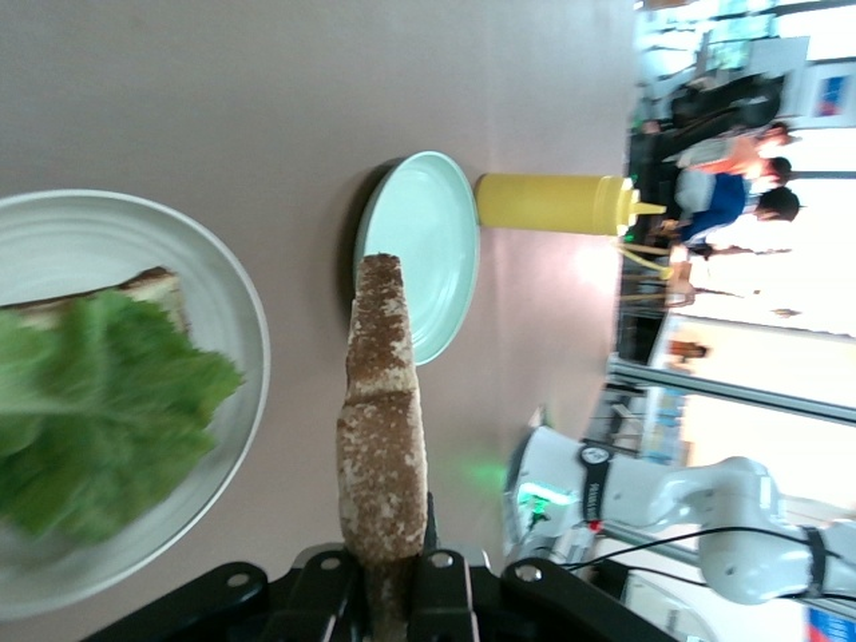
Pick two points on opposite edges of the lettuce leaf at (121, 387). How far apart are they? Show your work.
Physical size ≈ 12.4 cm
Edges: (121, 294), (121, 528)
Apparent size = 528 - 294 = 234 px
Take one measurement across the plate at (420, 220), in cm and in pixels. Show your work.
Physical size ≈ 19.9 cm
Edges: (416, 154), (416, 364)
Apparent size = 364 - 154 = 210 px
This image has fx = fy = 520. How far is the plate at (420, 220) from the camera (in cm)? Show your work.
Depth = focal length · physical size / apparent size = 520 · 19.9 / 210 = 49.3 cm
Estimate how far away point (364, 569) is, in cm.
12.1
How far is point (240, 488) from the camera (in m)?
0.37
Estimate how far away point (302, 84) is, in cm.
36.6
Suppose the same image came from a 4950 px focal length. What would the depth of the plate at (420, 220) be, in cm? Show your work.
Depth = focal length · physical size / apparent size = 4950 · 19.9 / 210 = 469.1 cm
